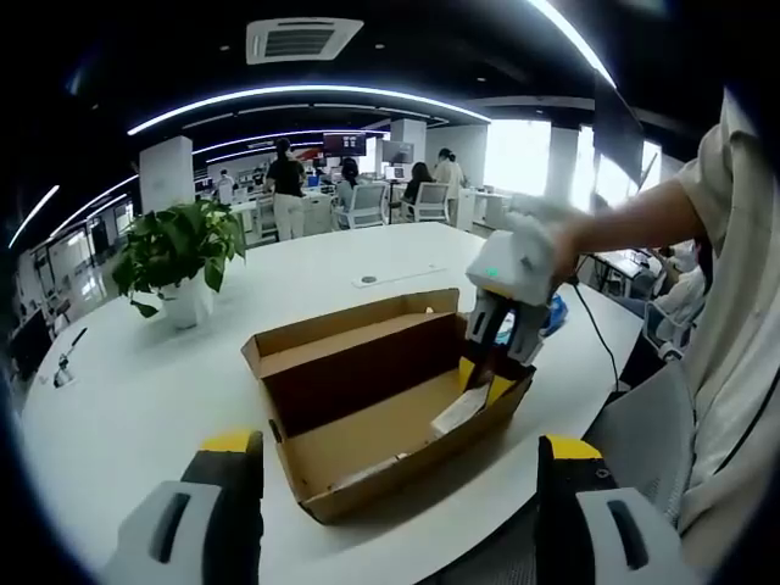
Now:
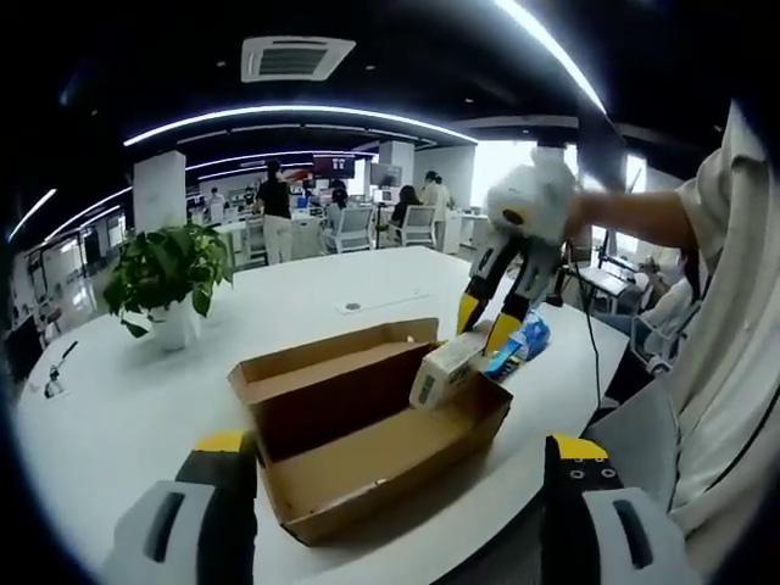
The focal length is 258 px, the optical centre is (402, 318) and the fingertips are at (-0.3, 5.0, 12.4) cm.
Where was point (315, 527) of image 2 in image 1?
[332, 504]
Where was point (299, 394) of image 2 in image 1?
[315, 365]
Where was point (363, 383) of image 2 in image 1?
[381, 354]
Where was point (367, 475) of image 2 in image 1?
[387, 449]
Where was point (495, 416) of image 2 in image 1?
[516, 390]
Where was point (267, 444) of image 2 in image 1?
[282, 418]
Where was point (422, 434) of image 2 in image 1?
[442, 406]
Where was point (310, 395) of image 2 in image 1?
[326, 367]
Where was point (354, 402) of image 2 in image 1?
[372, 374]
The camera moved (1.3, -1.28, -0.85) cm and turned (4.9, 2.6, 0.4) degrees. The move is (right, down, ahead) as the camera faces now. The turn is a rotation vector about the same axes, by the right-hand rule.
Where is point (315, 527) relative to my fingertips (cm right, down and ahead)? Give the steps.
Match in image 1: (332, 504)
Lens distortion: too large to triangulate
Depth by eye ≈ 16.6 cm
Right of the camera ≈ -7.9 cm
Down from the camera ≈ 18.9 cm
Offset = (right, down, depth) − fingertips = (-7.9, 18.9, 16.6) − (-0.3, 5.0, 12.4) = (-7.6, 13.9, 4.2) cm
Would the fingertips close on that exact spot? no
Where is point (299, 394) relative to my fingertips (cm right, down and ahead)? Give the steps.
Match in image 1: (315, 365)
Lens distortion: small
With the camera's turn undone = (315, 365) rotated by (-4.9, -2.6, -0.4) degrees = (300, 390)
Disparity in y = 390 − 394 = -4 px, too small to triangulate
Depth by eye ≈ 28.6 cm
Right of the camera ≈ -12.5 cm
Down from the camera ≈ 9.2 cm
Offset = (right, down, depth) − fingertips = (-12.5, 9.2, 28.6) − (-0.3, 5.0, 12.4) = (-12.2, 4.2, 16.2) cm
Would the fingertips close on that exact spot? no
